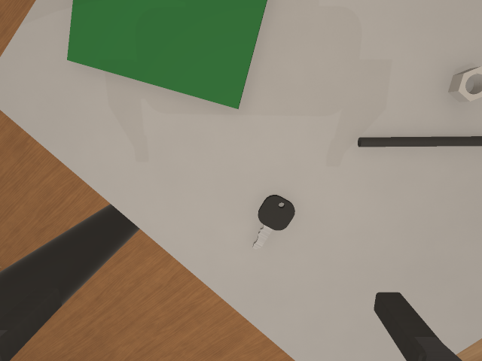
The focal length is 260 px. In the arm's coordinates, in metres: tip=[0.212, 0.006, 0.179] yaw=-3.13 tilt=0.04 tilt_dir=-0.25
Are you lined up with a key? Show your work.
Key: pixel (273, 217)
Spot straight below the gripper: (235, 207)
Offset right in the image ≈ 0.026 m
Offset up in the image ≈ -0.005 m
Image right, in the arm's axes = (cos(yaw), sin(yaw)) = (cos(-3.13), sin(-3.13)) = (-1.000, -0.012)
Image up, in the arm's axes = (-sin(yaw), cos(yaw)) = (0.012, -1.000)
Move = offset right · image right + offset up · image up = 0.026 · (-1.000, -0.012) + (-0.005) · (0.012, -1.000) = (-0.026, 0.005) m
New position = tip + move = (0.212, 0.006) + (-0.026, 0.005) = (0.186, 0.011) m
Length of the move = √((-0.026)² + 0.005²) = 0.026 m
Lined up (within 0.02 m)? 0.026 ≥ 0.02, so no
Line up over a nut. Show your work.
Nut: pixel (459, 85)
Spot straight below the gripper: (235, 207)
Offset right in the image ≈ 0.125 m
Offset up in the image ≈ 0.079 m
Image right, in the arm's axes = (cos(yaw), sin(yaw)) = (cos(-3.13), sin(-3.13)) = (-1.000, -0.012)
Image up, in the arm's axes = (-sin(yaw), cos(yaw)) = (0.012, -1.000)
Move = offset right · image right + offset up · image up = 0.125 · (-1.000, -0.012) + 0.079 · (0.012, -1.000) = (-0.124, -0.081) m
New position = tip + move = (0.212, 0.006) + (-0.124, -0.081) = (0.088, -0.075) m
Length of the move = √((-0.124)² + (-0.081)²) = 0.148 m
Lined up already (within 0.02 m)? 0.148 ≥ 0.02, so no
